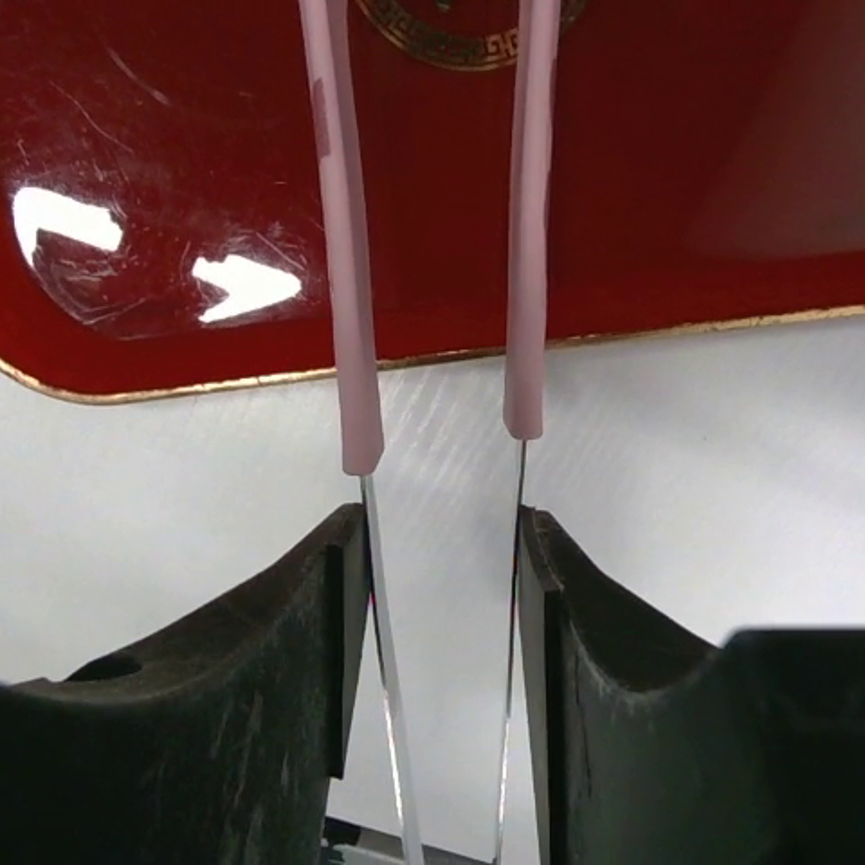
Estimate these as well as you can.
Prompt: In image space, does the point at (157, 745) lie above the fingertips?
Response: No

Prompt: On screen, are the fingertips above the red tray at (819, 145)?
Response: No

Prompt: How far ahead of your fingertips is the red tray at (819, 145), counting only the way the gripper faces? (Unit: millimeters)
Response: About 80 mm

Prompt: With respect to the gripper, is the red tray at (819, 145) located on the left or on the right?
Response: Right

